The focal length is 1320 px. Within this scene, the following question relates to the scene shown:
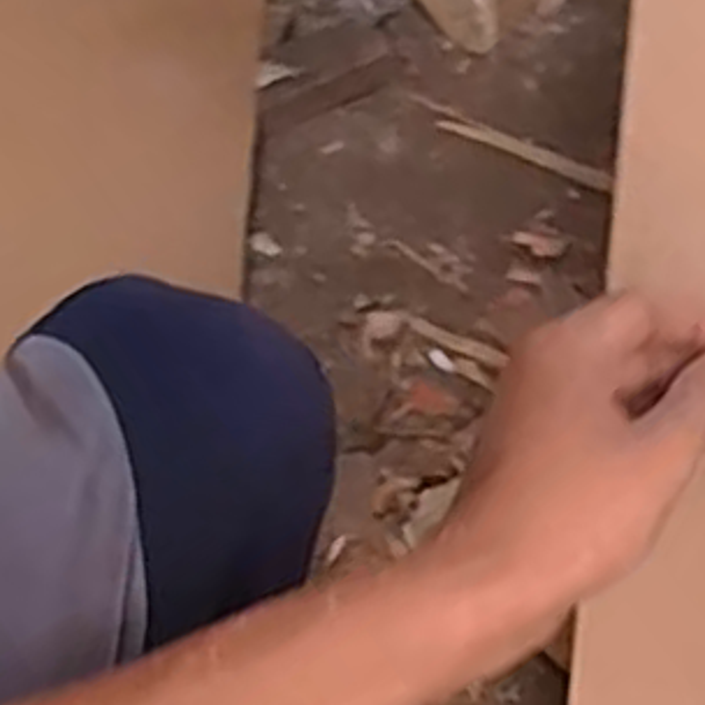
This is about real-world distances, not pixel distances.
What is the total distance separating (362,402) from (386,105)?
294mm

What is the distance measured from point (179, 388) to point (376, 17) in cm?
87.0

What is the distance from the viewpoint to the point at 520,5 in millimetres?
1185

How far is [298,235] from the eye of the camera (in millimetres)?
1048

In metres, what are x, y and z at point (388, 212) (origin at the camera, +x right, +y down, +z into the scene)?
(0.030, -0.114, 1.067)

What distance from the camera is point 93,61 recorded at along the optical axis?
1.121m

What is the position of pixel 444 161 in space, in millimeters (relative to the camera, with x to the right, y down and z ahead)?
(77, -160, 1095)

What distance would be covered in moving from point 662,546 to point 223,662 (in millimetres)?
218

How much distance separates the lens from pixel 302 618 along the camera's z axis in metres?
0.372

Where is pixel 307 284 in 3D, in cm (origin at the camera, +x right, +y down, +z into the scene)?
(-3.4, -5.3, 102.5)

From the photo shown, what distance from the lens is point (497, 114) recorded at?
3.761 ft

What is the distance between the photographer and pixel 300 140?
109.6 centimetres

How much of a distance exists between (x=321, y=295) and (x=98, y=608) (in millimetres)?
628

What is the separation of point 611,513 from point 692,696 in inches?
6.03

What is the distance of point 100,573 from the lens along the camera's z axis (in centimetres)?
40.6

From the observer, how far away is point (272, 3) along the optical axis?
3.803 ft

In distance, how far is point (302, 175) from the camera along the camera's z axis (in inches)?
42.55

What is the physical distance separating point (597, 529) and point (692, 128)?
33.9cm
